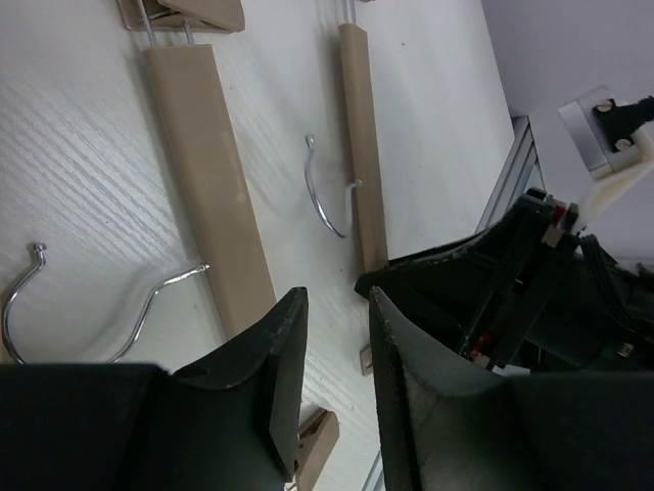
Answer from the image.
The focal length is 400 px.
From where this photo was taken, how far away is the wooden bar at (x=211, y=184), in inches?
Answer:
It's 7.0 inches away.
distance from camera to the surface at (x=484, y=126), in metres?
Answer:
I'd estimate 0.441 metres.
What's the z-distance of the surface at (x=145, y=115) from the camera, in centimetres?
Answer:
It's about 16.7 centimetres away.
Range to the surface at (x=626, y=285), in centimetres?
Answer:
Estimated at 19.9 centimetres.
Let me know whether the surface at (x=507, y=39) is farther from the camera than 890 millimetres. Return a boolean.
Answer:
false
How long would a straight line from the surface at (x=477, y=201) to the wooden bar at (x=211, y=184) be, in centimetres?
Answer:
That's roughly 33.6 centimetres.
